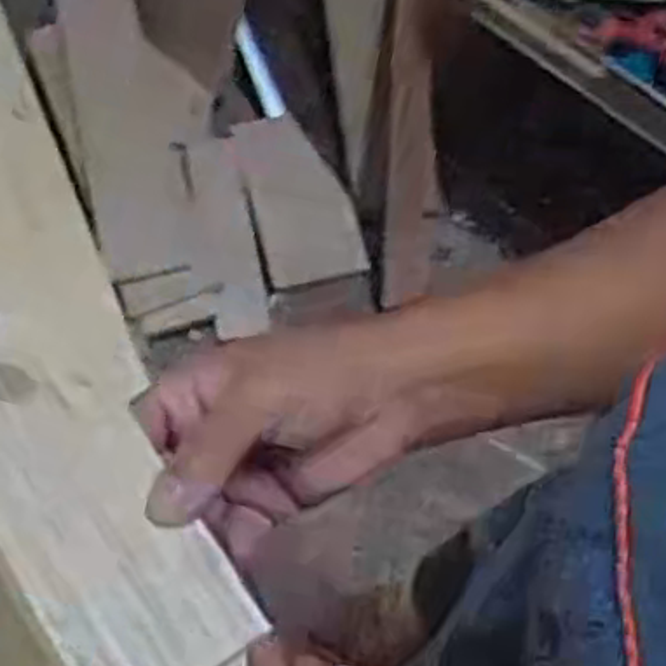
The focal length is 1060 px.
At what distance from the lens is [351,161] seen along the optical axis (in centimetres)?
138.8

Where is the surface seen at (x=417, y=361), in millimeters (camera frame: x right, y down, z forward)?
(32, 11, 418)

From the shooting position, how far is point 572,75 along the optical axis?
115.1 cm

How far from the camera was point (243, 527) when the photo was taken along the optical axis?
1.392ft

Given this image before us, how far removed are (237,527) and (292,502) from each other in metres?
0.02

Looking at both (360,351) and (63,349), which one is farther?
(63,349)

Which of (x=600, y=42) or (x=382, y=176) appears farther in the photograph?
(x=382, y=176)

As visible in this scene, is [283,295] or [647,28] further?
[283,295]

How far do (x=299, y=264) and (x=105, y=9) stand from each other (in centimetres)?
45.2

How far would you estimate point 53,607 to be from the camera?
1.126ft

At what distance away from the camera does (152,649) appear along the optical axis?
35.0 centimetres

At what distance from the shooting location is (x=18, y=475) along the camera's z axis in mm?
363

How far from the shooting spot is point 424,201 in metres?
1.43

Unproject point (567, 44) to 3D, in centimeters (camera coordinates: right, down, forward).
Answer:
(24.7, -30.5, 113.4)

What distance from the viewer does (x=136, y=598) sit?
0.36 metres

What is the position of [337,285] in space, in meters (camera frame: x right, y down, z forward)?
(0.005, -0.066, 1.472)

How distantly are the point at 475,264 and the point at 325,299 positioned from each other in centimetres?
20.8

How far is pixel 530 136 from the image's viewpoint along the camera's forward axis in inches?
51.53

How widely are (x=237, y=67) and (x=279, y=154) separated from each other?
0.23 metres

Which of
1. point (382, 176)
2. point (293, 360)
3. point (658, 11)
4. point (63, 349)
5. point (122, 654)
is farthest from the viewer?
point (382, 176)

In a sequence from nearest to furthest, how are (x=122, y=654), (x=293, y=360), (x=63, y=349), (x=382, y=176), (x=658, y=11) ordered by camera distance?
(x=122, y=654)
(x=293, y=360)
(x=63, y=349)
(x=658, y=11)
(x=382, y=176)

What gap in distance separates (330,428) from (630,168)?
102.8 centimetres

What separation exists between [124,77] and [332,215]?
0.35 meters
